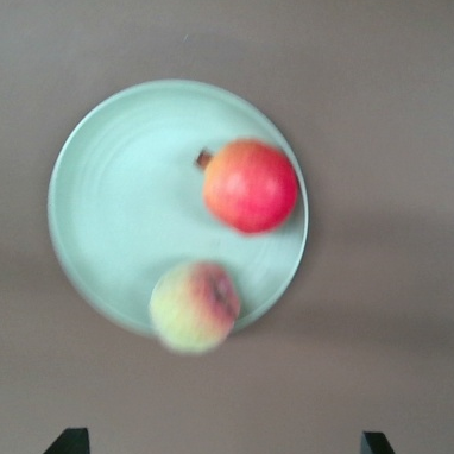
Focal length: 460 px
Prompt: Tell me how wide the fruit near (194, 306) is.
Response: I'd put it at 7.8 centimeters.

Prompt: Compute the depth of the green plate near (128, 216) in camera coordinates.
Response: About 41.3 centimeters from the camera.

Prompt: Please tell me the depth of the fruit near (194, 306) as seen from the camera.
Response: That's 38.0 centimeters.

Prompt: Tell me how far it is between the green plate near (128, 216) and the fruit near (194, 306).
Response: Just about 10.6 centimeters.

